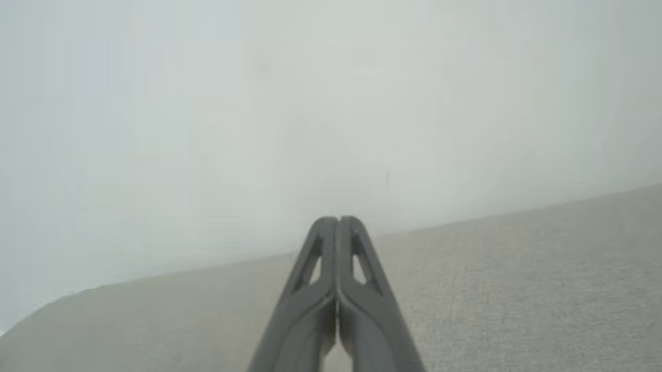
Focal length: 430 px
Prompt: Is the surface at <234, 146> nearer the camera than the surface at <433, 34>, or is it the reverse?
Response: surface at <433, 34>

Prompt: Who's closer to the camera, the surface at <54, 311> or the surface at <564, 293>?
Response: surface at <564, 293>

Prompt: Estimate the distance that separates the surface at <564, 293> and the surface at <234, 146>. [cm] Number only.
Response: 46.9

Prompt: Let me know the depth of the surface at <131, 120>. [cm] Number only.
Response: 65.6

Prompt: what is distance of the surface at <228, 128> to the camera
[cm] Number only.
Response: 61.2

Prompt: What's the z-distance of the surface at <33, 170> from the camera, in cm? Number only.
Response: 76.6

